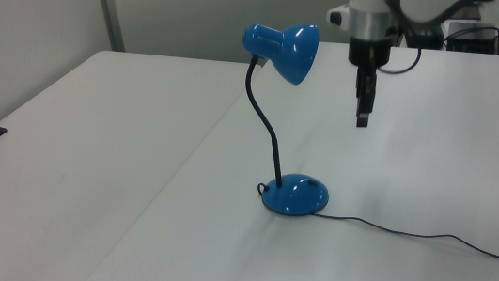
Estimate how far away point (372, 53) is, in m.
1.008
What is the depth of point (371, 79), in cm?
103.2
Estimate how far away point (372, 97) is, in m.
1.029
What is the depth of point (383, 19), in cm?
96.5
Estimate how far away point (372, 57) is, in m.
1.013
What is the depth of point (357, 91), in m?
1.067
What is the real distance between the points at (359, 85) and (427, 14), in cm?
23.1
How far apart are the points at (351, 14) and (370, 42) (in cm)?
7.4
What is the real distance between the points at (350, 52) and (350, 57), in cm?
1.0
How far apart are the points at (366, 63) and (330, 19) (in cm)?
10.9
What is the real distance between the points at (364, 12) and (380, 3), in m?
0.030
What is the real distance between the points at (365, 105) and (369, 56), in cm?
9.6
